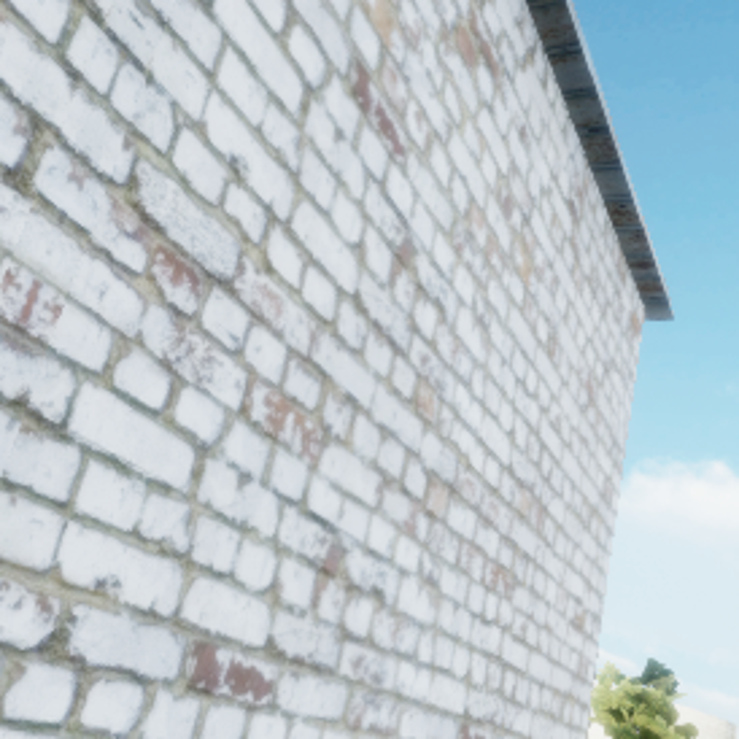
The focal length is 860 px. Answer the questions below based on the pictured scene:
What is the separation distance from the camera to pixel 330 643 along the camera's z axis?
506 centimetres

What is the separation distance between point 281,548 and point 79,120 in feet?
8.05

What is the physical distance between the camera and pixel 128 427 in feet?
11.2

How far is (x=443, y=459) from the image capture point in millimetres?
6445

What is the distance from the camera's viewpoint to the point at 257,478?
14.1 ft

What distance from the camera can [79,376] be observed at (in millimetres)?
3139

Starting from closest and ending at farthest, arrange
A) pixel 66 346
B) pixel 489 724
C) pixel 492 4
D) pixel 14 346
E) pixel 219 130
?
1. pixel 14 346
2. pixel 66 346
3. pixel 219 130
4. pixel 492 4
5. pixel 489 724

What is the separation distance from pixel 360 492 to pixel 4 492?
2.75m

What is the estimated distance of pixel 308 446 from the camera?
4.73 meters

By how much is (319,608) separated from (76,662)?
1.91 meters

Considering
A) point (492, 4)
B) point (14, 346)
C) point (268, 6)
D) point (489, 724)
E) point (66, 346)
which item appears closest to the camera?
point (14, 346)

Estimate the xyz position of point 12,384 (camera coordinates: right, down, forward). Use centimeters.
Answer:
(-125, 5, 284)

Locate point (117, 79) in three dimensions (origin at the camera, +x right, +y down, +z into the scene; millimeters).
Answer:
(-990, -1143, 3238)

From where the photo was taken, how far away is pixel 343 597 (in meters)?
5.18

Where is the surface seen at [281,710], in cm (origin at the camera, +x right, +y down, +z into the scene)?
(-49, 180, 462)

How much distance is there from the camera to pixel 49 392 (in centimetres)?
301

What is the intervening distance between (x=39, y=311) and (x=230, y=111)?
1497 mm

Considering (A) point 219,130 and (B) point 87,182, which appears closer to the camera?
(B) point 87,182

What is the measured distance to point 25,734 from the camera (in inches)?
118

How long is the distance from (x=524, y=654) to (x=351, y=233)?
4.94 m

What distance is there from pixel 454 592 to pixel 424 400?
1.61 meters

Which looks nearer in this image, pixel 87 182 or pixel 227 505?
pixel 87 182

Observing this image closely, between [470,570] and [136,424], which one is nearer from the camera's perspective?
[136,424]
